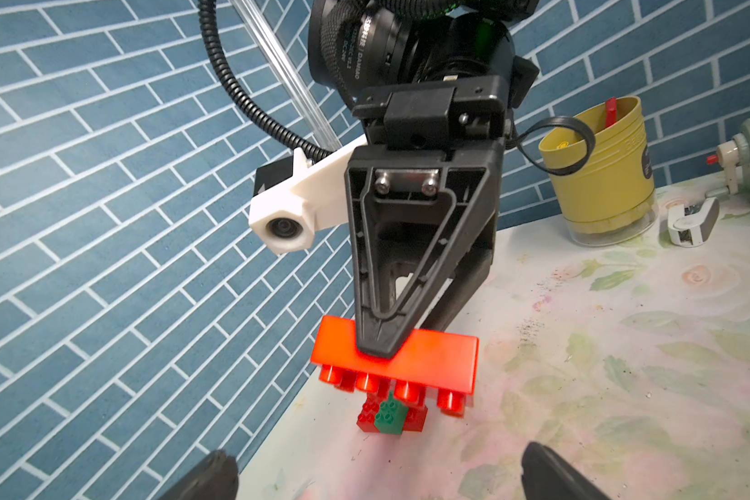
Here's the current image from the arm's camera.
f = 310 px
### how far do the fingers have to go forward to get to the green lego brick
That'd be 20.2 centimeters.

### Looking at the image, how far left or right of the fingertips is the green lego brick?
Roughly 1.4 centimeters right.

